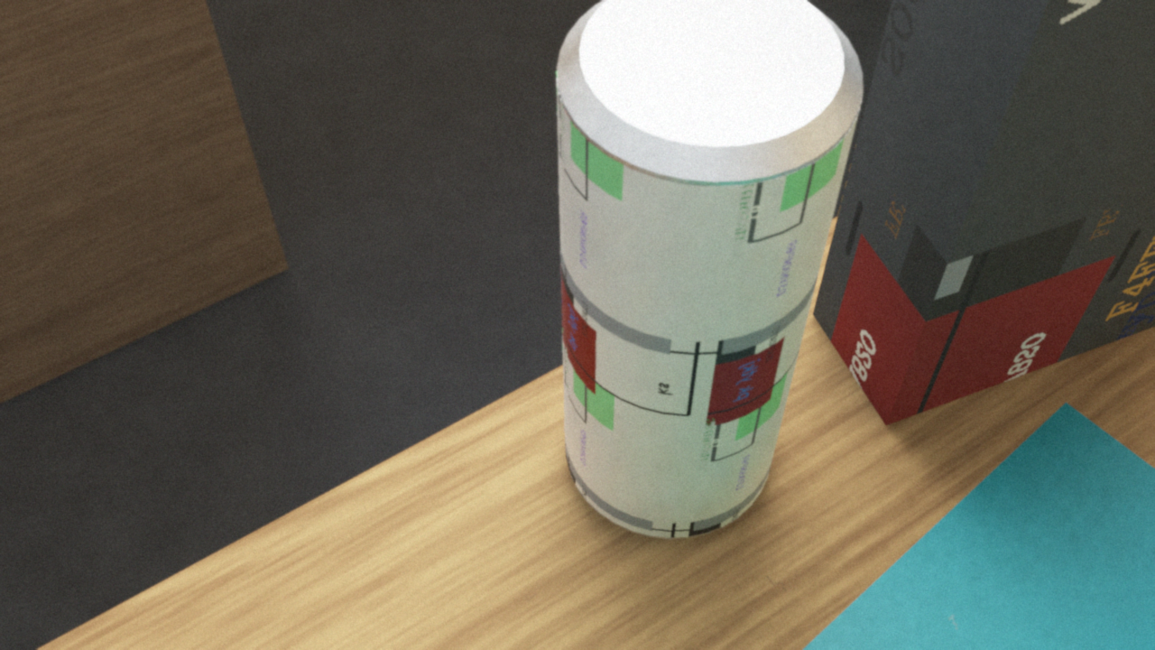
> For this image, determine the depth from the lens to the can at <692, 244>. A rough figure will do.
Around 20 cm.
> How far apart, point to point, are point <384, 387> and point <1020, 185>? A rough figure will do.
That's roughly 123 cm.
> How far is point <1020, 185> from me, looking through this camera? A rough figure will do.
I'd estimate 25 cm.
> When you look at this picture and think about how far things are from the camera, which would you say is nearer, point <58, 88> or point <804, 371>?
It's point <804, 371>.
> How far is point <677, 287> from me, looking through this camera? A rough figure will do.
Point <677, 287> sits about 21 cm away.
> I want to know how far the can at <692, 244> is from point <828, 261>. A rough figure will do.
About 12 cm apart.
